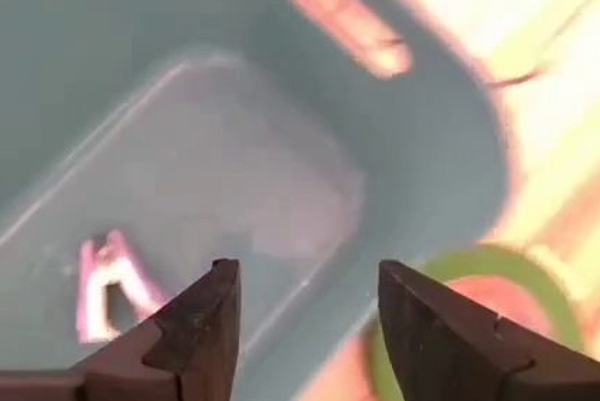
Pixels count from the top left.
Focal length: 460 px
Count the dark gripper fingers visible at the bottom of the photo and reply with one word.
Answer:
Two
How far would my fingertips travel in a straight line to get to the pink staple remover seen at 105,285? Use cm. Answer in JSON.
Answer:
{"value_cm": 16.3}
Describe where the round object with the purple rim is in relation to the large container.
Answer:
The round object beside the container has a green rim, not a purple one.
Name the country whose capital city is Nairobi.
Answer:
Kenya
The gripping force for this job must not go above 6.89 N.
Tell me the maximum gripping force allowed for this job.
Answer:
6.89 N
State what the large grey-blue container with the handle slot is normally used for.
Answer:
Holding and carrying things
